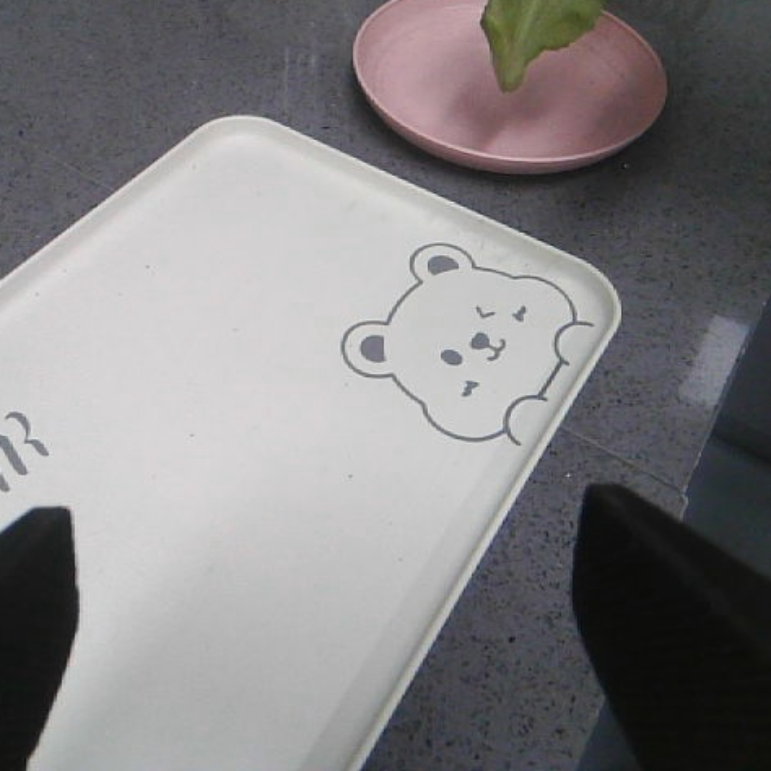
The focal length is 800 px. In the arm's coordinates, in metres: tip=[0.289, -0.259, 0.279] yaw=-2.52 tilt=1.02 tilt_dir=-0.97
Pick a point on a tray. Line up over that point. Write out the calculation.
Tray: at (228, 399)
Going straight down, the gripper lands: below the picture
Error right in the picture: about -0.032 m
Error up in the picture: about 0.160 m
Picture right, in the arm's axes = (cos(yaw), sin(yaw)) = (cos(-2.52), sin(-2.52)) = (-0.813, -0.582)
Picture up, in the arm's axes = (-sin(yaw), cos(yaw)) = (0.582, -0.813)
Move = error right * picture right + error up * picture up = -0.032 * (-0.813, -0.582) + 0.160 * (0.582, -0.813) = (0.119, -0.111) m
Goal = tip + move = (0.289, -0.259) + (0.119, -0.111) = (0.408, -0.370) m
Length of the move = sqrt(0.119^2 + (-0.111)^2) = 0.163 m
Lined up to begin with (within 0.02 m)? 0.163 >= 0.02, so no
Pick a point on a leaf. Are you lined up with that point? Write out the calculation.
Leaf: at (537, 25)
Going straight down, the gripper lands: below the picture
Error right in the picture: about 0.120 m
Error up in the picture: about 0.338 m
Picture right, in the arm's axes = (cos(yaw), sin(yaw)) = (cos(-2.52), sin(-2.52)) = (-0.813, -0.582)
Picture up, in the arm's axes = (-sin(yaw), cos(yaw)) = (0.582, -0.813)
Move = error right * picture right + error up * picture up = 0.120 * (-0.813, -0.582) + 0.338 * (0.582, -0.813) = (0.099, -0.345) m
Goal = tip + move = (0.289, -0.259) + (0.099, -0.345) = (0.388, -0.604) m
Length of the move = sqrt(0.099^2 + (-0.345)^2) = 0.359 m
Lined up (within 0.02 m)? 0.359 >= 0.02, so no
